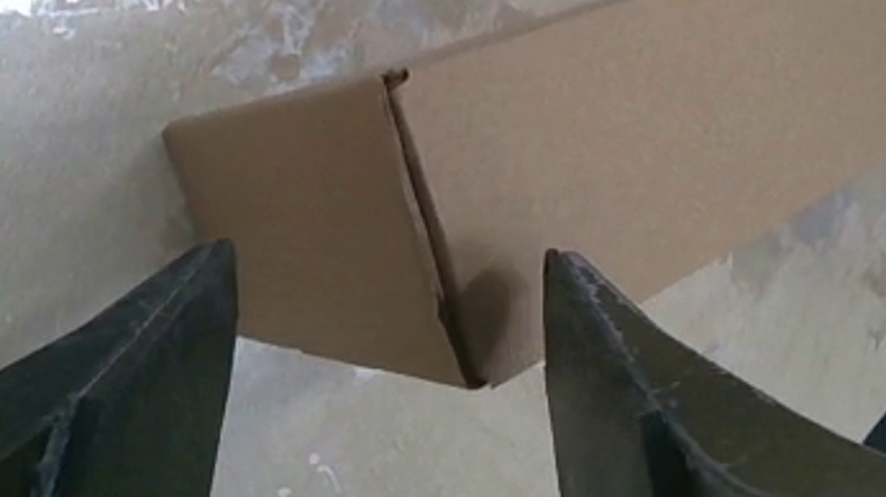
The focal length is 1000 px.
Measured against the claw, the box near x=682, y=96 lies right.
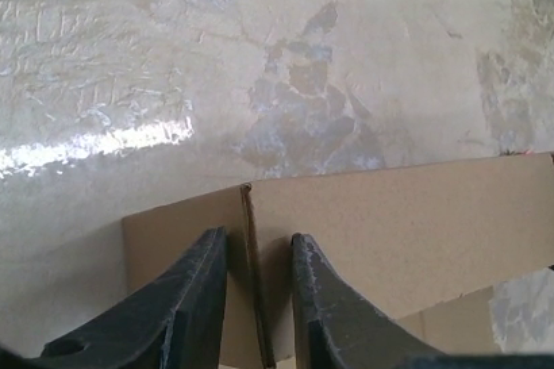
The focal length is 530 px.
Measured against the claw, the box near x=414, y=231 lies right.
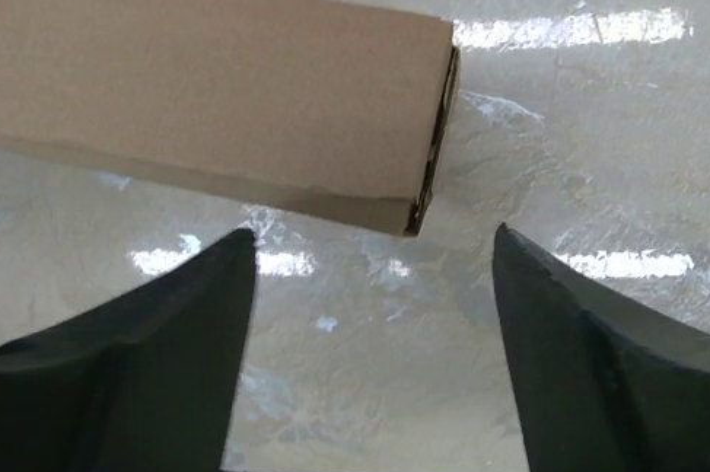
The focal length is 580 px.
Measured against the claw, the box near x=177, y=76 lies left.
